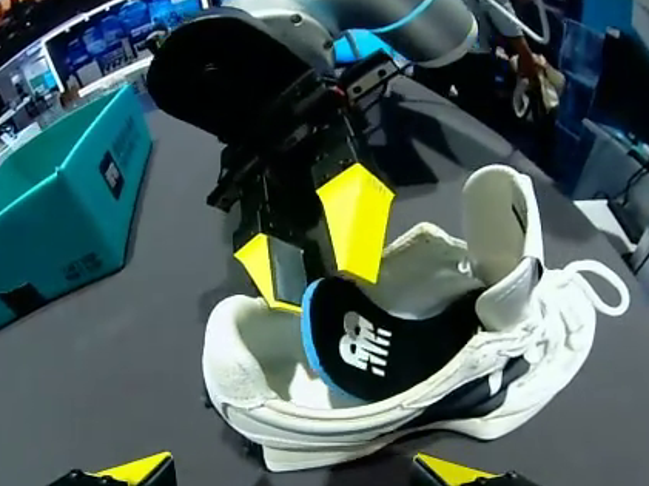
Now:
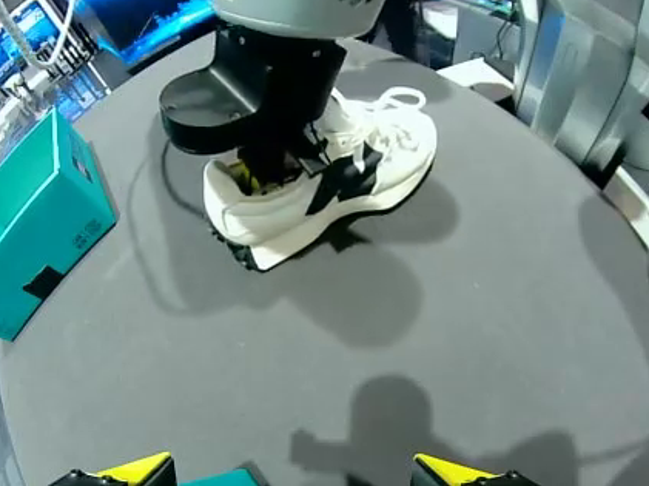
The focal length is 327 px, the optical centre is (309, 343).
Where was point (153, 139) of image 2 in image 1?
[216, 170]
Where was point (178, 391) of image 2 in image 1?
out of view
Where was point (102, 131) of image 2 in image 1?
[174, 134]
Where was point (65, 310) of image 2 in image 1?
[31, 349]
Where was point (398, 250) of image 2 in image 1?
out of view
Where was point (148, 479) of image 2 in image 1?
on the gripper
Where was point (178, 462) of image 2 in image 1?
out of view
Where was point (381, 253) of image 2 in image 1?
out of view
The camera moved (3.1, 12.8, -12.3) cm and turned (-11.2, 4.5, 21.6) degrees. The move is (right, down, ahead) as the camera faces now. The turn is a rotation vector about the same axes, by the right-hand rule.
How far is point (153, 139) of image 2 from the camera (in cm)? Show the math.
Match in image 1: (216, 170)
Lens distortion: too large to triangulate
Estimated depth ≈ 46.1 cm
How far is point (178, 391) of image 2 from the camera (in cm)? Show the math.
Match in image 1: out of view, so can't triangulate
Estimated depth ≈ 32.5 cm
